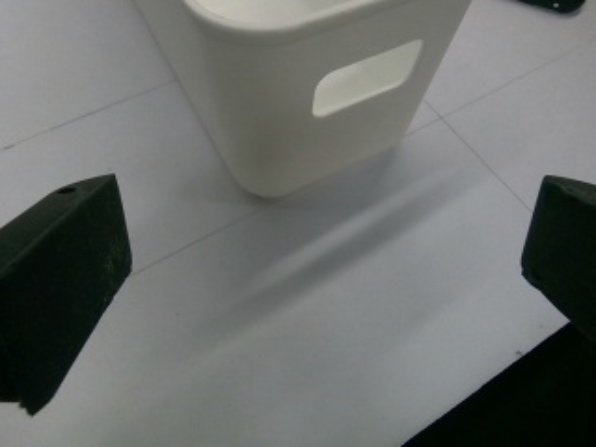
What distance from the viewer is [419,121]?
208mm

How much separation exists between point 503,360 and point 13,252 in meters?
0.163

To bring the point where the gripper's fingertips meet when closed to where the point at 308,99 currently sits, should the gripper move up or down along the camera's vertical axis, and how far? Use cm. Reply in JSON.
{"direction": "up", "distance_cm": 3.4}

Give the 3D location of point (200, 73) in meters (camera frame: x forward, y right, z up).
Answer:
(0.132, -0.032, 0.049)

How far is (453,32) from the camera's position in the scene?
0.136m

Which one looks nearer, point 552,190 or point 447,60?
point 552,190

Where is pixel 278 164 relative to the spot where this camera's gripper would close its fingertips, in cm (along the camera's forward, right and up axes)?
(4.6, -1.3, 1.8)

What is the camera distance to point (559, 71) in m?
0.225

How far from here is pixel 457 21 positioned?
13.1 centimetres

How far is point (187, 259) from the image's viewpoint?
0.172m

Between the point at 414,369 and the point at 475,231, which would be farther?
the point at 475,231

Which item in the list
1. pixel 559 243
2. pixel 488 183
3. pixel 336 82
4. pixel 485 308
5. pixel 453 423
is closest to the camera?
pixel 559 243

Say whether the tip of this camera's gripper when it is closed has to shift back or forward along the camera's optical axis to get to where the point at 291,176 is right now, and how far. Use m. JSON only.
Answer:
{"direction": "forward", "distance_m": 0.059}

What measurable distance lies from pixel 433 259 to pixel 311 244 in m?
0.053

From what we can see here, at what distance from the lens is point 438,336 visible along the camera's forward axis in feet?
0.523

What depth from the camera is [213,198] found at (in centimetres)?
18.6

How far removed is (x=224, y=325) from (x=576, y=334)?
0.140 meters

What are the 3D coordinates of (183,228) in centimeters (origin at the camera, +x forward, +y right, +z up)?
(17.9, -5.1, -0.2)

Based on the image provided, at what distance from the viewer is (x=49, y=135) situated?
20.0 centimetres

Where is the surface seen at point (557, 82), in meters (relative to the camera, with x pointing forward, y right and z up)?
(0.222, 0.144, 0.078)

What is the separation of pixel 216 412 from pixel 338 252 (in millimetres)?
78

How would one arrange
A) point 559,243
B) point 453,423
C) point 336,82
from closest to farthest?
point 559,243 < point 453,423 < point 336,82

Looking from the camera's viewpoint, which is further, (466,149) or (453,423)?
(466,149)

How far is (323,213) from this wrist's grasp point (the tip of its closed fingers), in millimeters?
76

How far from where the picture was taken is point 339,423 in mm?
145

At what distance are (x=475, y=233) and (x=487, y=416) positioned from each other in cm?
7.5

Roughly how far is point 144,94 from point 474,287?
187mm
